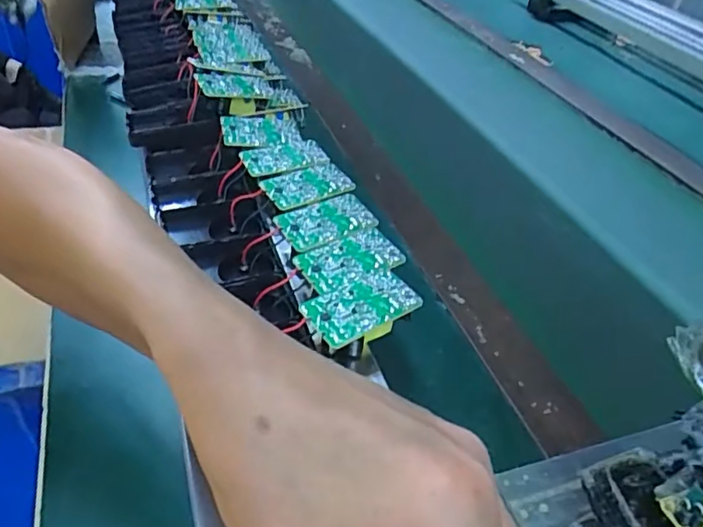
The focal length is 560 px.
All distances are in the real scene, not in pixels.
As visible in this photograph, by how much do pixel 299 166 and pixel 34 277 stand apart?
20.6cm

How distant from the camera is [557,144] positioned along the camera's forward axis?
768 mm

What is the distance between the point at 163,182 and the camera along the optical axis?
17.15 inches

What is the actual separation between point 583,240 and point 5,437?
56.1cm

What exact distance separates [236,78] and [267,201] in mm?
152

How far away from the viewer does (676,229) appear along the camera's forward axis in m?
0.614

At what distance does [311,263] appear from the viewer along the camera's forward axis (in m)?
0.349

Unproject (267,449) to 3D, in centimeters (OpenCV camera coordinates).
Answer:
(-2.5, 5.7, 17.1)

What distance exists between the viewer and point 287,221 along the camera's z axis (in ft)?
1.237

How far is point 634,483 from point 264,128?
360mm

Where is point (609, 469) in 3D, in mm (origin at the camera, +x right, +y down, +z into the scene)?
(138, 110, 301)

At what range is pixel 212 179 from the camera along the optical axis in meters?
0.445

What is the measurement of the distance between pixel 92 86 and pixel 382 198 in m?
0.427

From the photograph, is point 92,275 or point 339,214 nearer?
point 92,275

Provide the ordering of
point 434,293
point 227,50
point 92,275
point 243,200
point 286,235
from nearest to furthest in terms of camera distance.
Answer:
point 92,275 < point 286,235 < point 243,200 < point 434,293 < point 227,50

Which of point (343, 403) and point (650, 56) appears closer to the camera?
point (343, 403)

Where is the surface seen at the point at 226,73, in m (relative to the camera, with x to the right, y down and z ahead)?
(-0.109, -0.165, 0.489)

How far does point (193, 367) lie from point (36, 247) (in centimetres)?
13.6

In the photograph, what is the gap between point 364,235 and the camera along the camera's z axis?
0.370m

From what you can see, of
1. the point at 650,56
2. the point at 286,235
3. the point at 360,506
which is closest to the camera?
the point at 360,506

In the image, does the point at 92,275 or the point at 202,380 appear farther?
the point at 92,275

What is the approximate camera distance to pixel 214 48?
21.67 inches

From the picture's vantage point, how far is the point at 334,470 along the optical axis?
0.168 metres
